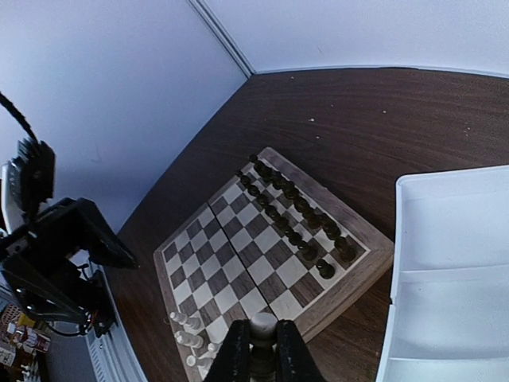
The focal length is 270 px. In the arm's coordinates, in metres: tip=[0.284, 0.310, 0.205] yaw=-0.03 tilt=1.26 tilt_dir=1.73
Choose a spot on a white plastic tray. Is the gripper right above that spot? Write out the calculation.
White plastic tray: pixel (448, 332)
Where the gripper would land: (262, 333)
Gap right in the picture ≈ 0.083 m
Gap up in the picture ≈ 0.007 m
Picture right, in the arm's axes = (cos(yaw), sin(yaw)) = (cos(-0.03), sin(-0.03)) = (1.000, -0.030)
Picture up, in the arm's axes = (-sin(yaw), cos(yaw)) = (0.030, 1.000)
Move = gap right * picture right + gap up * picture up = 0.083 * (1.000, -0.030) + 0.007 * (0.030, 1.000) = (0.083, 0.005) m
Target = tip + move = (0.284, 0.310) + (0.083, 0.005) = (0.367, 0.315) m
Distance to move = sqrt(0.083^2 + 0.005^2) = 0.083 m
Lined up (within 0.02 m)? 0.083 >= 0.02, so no
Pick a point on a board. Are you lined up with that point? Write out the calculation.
Board: pixel (228, 267)
Where the gripper would land: (262, 333)
Gap right in the picture ≈ -0.148 m
Gap up in the picture ≈ 0.148 m
Picture right, in the arm's axes = (cos(yaw), sin(yaw)) = (cos(-0.03), sin(-0.03)) = (1.000, -0.030)
Picture up, in the arm's axes = (-sin(yaw), cos(yaw)) = (0.030, 1.000)
Move = gap right * picture right + gap up * picture up = -0.148 * (1.000, -0.030) + 0.148 * (0.030, 1.000) = (-0.144, 0.152) m
Target = tip + move = (0.284, 0.310) + (-0.144, 0.152) = (0.140, 0.462) m
Distance to move = sqrt((-0.144)^2 + 0.152^2) = 0.209 m
Lined up (within 0.02 m)? 0.209 >= 0.02, so no
